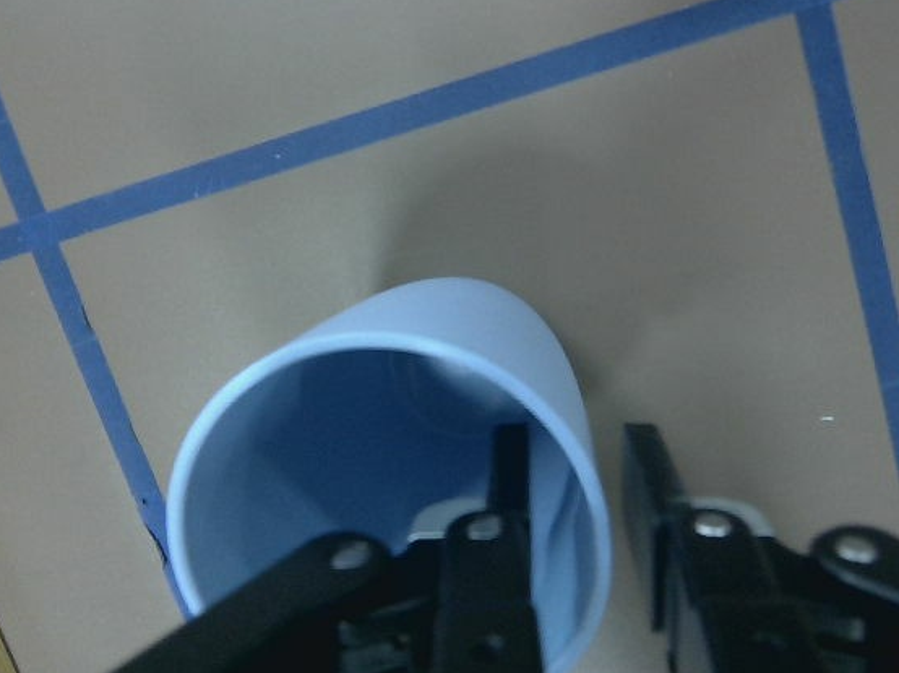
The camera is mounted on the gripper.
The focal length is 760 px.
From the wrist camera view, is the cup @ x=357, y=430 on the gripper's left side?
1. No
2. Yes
2
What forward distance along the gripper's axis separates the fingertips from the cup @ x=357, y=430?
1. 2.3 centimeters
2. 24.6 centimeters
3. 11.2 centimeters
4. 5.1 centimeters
4
